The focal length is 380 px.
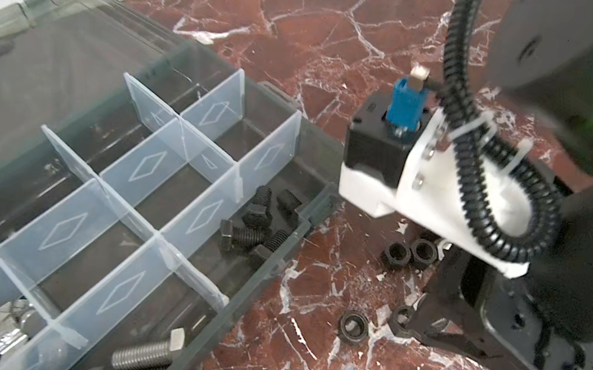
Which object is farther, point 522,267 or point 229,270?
point 229,270

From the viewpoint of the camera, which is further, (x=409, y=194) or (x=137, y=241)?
(x=137, y=241)

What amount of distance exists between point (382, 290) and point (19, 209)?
0.293 metres

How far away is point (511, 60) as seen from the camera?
0.101 m

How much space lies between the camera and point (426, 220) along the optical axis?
0.161 metres

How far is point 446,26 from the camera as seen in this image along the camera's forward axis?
0.494m

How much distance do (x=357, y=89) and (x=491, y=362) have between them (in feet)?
1.029

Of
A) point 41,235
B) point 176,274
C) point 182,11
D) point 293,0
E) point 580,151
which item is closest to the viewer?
point 580,151

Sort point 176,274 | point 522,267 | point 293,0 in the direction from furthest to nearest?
1. point 293,0
2. point 176,274
3. point 522,267

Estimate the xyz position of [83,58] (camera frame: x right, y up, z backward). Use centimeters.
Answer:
(-21.8, 11.9, -40.2)

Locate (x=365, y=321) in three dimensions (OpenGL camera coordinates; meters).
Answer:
(0.051, -0.094, -0.270)

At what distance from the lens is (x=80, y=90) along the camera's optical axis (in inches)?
14.92

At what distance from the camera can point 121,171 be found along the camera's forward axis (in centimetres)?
27.9

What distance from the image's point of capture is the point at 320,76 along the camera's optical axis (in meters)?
0.423

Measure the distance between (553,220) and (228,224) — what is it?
0.691 ft

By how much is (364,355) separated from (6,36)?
0.455 m

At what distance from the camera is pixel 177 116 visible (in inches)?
11.82

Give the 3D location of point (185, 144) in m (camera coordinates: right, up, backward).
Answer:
(-0.092, 0.030, -0.319)

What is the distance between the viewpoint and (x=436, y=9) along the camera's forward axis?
510mm

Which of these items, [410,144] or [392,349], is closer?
[410,144]

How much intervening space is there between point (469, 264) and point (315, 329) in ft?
0.459

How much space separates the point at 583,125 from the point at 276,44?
39.2 centimetres

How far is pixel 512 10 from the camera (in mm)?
114
